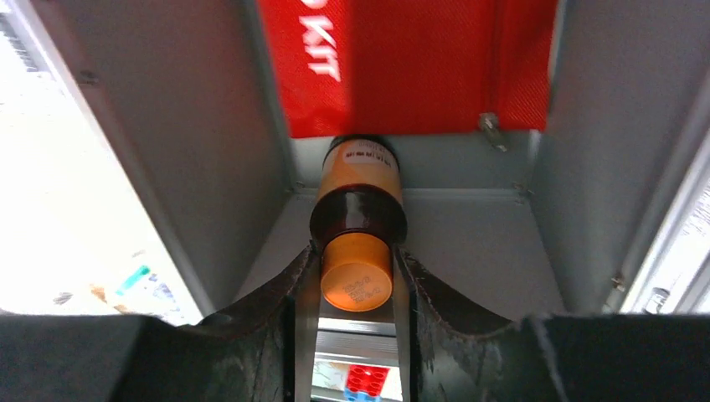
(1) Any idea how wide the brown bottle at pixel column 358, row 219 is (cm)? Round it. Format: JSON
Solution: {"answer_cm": 4}
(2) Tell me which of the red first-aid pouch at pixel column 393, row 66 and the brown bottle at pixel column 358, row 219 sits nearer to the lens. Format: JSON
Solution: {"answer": "brown bottle"}
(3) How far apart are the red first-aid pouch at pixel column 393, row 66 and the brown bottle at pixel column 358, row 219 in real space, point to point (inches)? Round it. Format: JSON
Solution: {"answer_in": 3}
